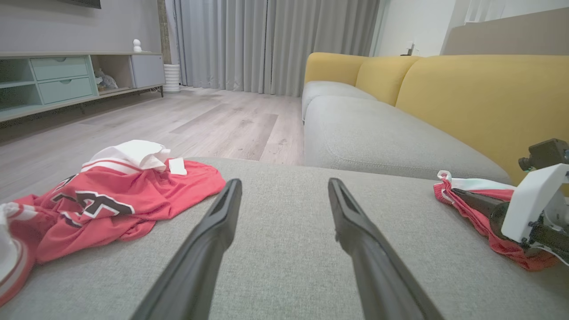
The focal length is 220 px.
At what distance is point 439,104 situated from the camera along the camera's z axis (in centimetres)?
103.9

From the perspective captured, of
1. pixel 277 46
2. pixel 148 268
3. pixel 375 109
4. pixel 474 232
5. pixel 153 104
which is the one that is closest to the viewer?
pixel 148 268

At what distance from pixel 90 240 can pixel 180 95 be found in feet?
10.03

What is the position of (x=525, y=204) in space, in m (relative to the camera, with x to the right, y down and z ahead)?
(0.242, 0.035, 0.206)

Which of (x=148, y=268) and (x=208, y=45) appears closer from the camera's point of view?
(x=148, y=268)

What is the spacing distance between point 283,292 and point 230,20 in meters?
3.89

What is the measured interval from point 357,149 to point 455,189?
0.32 metres

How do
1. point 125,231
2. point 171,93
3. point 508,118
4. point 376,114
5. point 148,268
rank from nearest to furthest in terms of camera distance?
point 148,268 < point 125,231 < point 508,118 < point 376,114 < point 171,93

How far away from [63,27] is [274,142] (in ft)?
6.69

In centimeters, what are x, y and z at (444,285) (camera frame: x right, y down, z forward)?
(15.5, 11.3, 20.4)

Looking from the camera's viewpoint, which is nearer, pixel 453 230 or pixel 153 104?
pixel 453 230

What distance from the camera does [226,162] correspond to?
1.422 ft

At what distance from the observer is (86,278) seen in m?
0.19

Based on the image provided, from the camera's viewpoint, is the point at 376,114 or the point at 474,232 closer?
the point at 474,232

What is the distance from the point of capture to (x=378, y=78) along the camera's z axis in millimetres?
1865

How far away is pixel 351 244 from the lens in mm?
82

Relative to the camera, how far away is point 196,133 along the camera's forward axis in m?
1.63

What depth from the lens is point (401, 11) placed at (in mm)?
2268

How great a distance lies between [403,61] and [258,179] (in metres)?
1.68

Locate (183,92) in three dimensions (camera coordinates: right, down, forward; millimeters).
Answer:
(-1443, -1110, 3081)

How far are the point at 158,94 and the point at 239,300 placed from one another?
332.4cm

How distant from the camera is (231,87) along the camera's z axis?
141.46 inches

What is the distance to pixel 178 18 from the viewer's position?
320.3 centimetres
